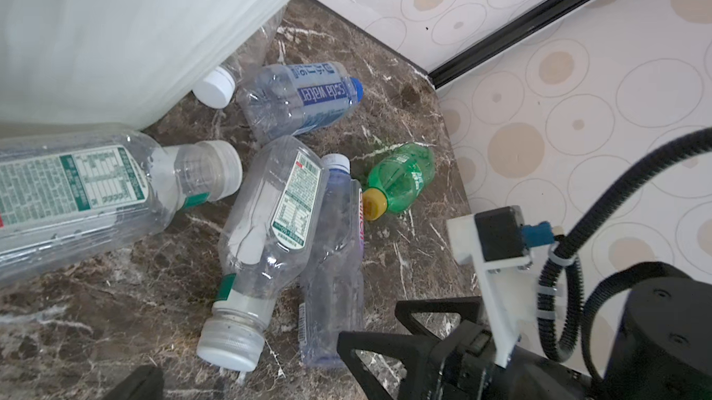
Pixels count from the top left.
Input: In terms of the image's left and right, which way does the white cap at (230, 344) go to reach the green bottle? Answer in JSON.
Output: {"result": "right"}
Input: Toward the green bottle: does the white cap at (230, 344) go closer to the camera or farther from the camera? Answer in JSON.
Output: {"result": "farther"}
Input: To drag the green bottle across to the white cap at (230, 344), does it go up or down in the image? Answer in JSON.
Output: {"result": "down"}
